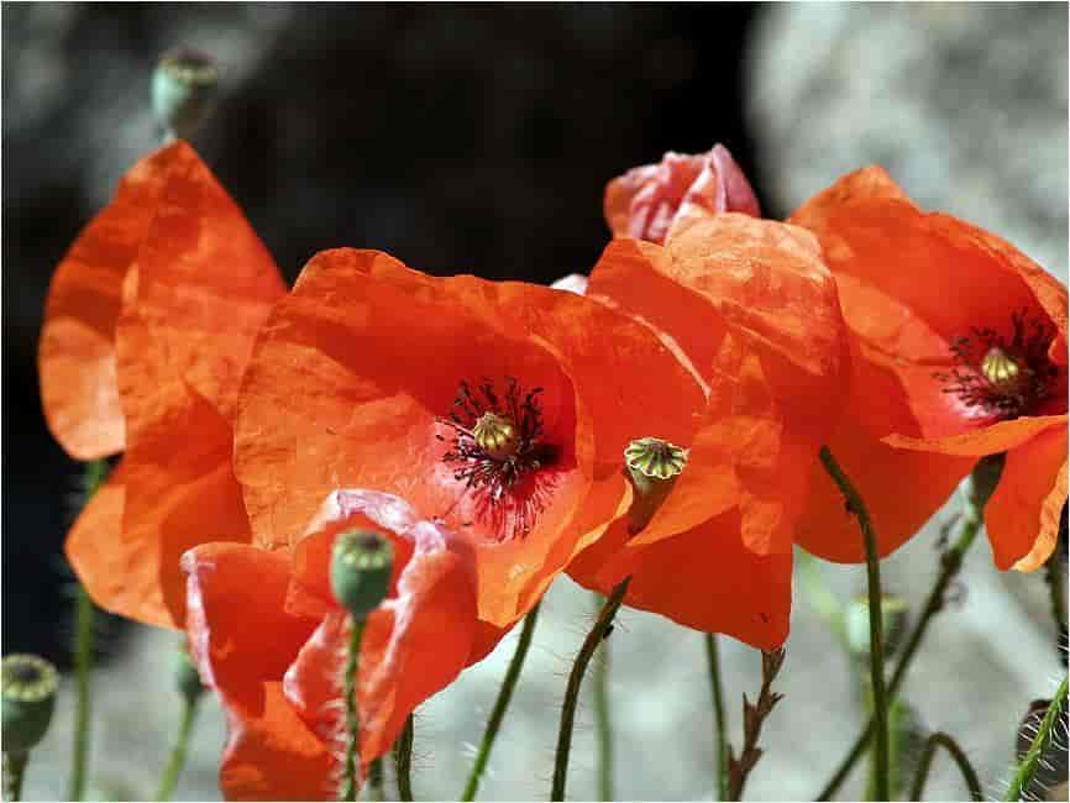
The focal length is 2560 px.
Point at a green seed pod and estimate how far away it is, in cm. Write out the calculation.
Position in the image: (651, 476)
Opposite edges: (636, 531), (660, 439)
Apparent size = √((660 − 636)² + (531 − 439)²) = 95 px
Physical size ≈ 1.2 cm
Depth = focal length × physical size / apparent size = 2560 × 1.2 / 95 = 32.3 cm
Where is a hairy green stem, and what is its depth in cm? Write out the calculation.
Position in the image: (84, 652)
Opposite edges: (77, 798), (94, 460)
Apparent size = √((94 − 77)² + (798 − 460)²) = 338 px
Physical size ≈ 5.9 cm
Depth = focal length × physical size / apparent size = 2560 × 5.9 / 338 = 44.7 cm
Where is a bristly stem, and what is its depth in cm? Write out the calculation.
Position in the image: (916, 634)
Opposite edges: (827, 799), (982, 505)
Apparent size = √((982 − 827)² + (799 − 505)²) = 332 px
Physical size ≈ 5.1 cm
Depth = focal length × physical size / apparent size = 2560 × 5.1 / 332 = 39.3 cm
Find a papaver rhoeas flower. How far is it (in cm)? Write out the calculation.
Position in the image: (155, 376)
Opposite edges: (136, 617), (177, 142)
Apparent size = √((177 − 136)² + (617 − 142)²) = 477 px
Physical size ≈ 7.5 cm
Depth = focal length × physical size / apparent size = 2560 × 7.5 / 477 = 40.3 cm
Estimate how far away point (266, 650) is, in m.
0.339
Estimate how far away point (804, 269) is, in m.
0.345
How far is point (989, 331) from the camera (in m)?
0.407
